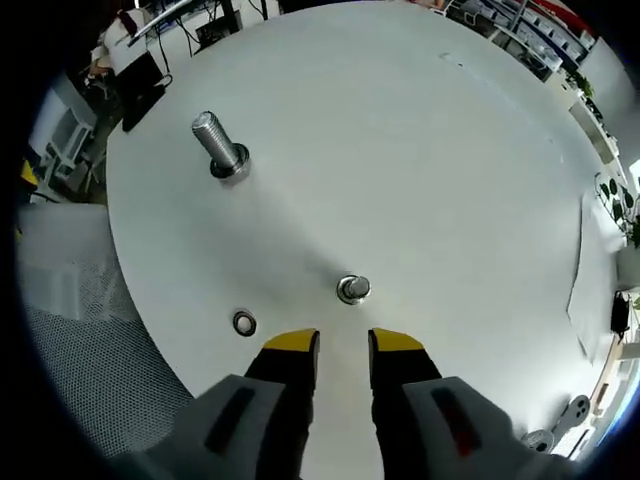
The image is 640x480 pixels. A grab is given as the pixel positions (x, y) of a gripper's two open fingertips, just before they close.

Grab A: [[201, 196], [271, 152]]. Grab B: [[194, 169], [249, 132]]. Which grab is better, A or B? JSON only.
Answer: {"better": "B", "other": "misses"}

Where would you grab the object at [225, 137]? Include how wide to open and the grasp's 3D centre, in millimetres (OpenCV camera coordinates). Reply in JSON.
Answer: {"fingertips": [[201, 172], [235, 122]], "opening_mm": 50, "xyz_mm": [-89, -70, 131]}

